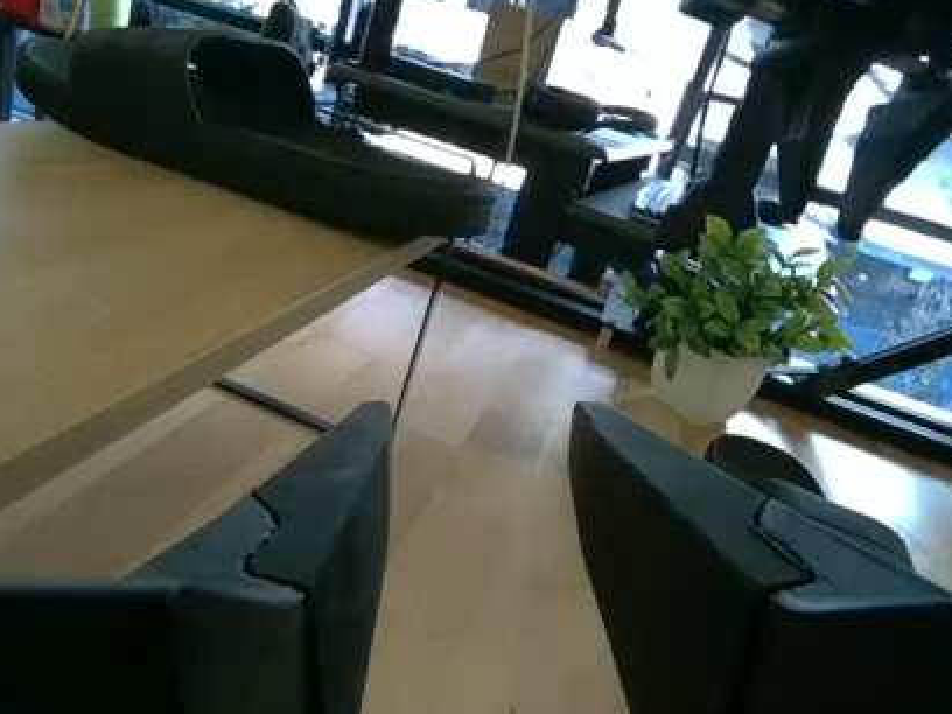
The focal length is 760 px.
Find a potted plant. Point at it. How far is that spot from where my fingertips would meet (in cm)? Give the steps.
Where the fingertips would meet: at (485, 441), depth ≈ 11.0 cm
Potted plant: at (738, 309), depth ≈ 57.8 cm
Ahead = object depth − fingertip depth = 57.8 − 11.0 = 46.8 cm
Right of the fingertips ≈ 23.8 cm
Down from the fingertips ≈ -2.0 cm
Distance = √(ahead² + right² + down²) = √(46.8² + 23.8² + (-2.0)²) = 52.5 cm
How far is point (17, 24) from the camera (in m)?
2.22
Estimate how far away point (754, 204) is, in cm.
66.2
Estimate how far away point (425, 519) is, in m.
0.41
